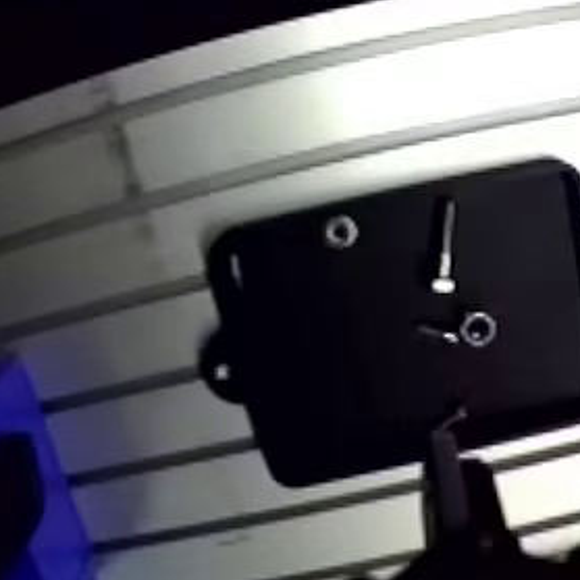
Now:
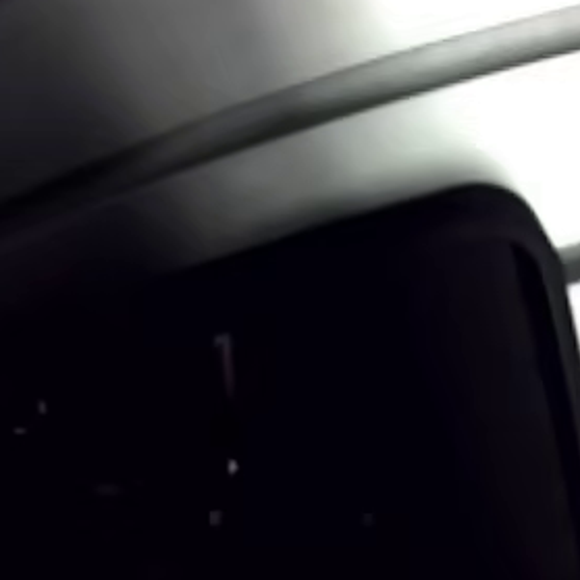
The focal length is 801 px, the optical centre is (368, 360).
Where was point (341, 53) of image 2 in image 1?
[507, 101]
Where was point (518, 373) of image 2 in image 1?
[563, 236]
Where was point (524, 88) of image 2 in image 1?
[570, 122]
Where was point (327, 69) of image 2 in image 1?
[501, 106]
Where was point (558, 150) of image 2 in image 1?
out of view
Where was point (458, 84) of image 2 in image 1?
[547, 118]
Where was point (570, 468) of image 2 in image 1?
out of view
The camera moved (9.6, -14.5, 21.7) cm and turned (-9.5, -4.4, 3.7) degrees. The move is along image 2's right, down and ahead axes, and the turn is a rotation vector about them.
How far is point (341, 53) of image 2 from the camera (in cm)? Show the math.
Same point in image 1: (507, 101)
Lens distortion: too large to triangulate
Depth by eye ≈ 14.8 cm
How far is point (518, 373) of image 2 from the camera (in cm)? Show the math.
Same point in image 1: (563, 236)
Lens distortion: too large to triangulate
Depth by eye ≈ 17.6 cm
